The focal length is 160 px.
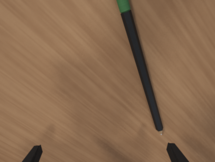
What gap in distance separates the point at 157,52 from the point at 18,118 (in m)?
0.152

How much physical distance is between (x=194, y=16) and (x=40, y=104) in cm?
15.5

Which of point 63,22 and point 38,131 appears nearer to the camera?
point 63,22

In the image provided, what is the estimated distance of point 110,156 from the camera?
0.197 m

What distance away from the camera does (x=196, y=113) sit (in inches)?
6.52

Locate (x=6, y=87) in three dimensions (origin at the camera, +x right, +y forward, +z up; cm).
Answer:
(-9.4, 14.9, -0.6)

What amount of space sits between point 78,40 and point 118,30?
1.27 inches

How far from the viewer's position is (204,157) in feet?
0.656

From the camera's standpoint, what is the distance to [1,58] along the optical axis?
0.442 feet

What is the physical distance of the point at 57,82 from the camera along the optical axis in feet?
0.480

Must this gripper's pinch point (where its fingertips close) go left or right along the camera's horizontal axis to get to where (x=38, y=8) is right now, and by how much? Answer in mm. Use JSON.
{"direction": "left", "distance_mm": 48}

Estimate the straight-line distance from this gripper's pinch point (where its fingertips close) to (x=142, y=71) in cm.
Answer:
6.6

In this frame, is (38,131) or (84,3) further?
(38,131)

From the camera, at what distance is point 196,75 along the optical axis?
144 mm

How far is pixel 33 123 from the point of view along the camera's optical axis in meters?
0.170

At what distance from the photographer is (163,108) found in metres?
0.162

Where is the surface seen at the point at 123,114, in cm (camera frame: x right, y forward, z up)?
(1.7, 16.5, -3.4)

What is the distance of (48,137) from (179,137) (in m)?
0.149

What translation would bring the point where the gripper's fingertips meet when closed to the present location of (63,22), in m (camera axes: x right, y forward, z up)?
(-0.031, 0.005, 0.092)

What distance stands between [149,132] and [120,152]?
0.150 feet

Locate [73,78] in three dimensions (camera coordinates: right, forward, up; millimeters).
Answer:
(-31, 145, 2)

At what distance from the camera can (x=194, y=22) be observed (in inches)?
4.80
